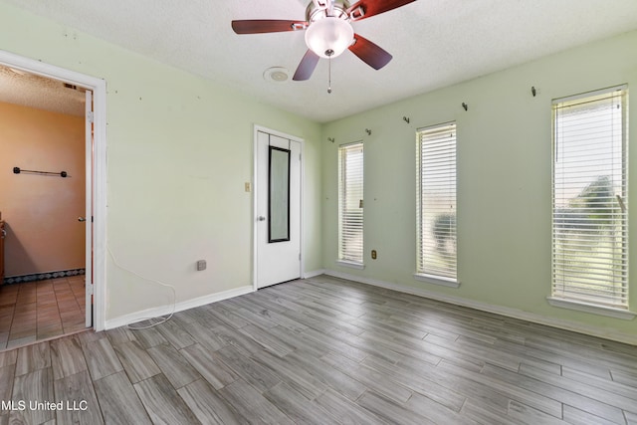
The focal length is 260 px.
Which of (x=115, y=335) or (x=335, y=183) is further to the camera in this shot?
(x=335, y=183)

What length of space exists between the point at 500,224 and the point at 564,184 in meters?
0.63

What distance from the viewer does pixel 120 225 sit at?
7.98 ft

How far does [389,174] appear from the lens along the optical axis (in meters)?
3.61

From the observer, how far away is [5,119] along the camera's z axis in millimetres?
3617

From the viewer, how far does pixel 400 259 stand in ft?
11.6

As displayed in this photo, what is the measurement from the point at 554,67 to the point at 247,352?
12.1 feet

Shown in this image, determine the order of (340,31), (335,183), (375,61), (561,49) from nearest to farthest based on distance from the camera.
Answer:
(340,31), (375,61), (561,49), (335,183)

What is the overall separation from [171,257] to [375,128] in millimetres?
3059

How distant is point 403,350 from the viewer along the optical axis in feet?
6.66

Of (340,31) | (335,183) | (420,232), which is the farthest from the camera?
(335,183)

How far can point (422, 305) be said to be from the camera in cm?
299

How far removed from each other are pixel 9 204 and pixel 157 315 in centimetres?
310

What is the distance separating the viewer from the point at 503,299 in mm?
2734

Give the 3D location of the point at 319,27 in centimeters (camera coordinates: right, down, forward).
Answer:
(1, -106, 150)

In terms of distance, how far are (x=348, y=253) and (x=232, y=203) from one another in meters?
1.95

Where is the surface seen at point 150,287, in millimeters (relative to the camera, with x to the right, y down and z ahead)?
(-1669, 743, 2613)

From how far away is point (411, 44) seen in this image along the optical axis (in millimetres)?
2314

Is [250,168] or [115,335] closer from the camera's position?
[115,335]

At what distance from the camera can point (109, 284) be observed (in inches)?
93.7

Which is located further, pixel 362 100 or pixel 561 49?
pixel 362 100

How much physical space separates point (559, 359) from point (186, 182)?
3.60 m

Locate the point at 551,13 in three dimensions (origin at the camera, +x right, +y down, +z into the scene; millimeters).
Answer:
(1737, -1481, 1954)
